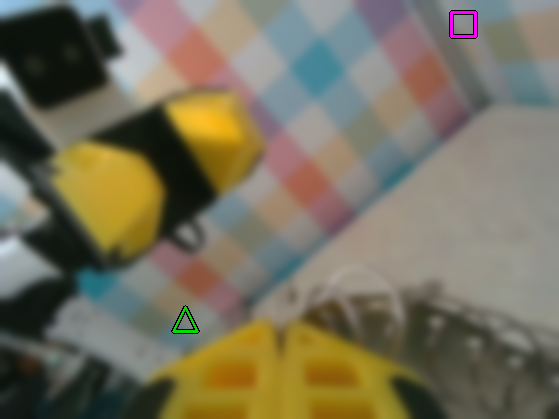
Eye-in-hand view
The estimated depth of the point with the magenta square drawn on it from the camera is 668 mm.
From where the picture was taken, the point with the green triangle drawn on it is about 867 mm away.
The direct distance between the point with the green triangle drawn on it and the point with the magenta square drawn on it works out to 898 mm.
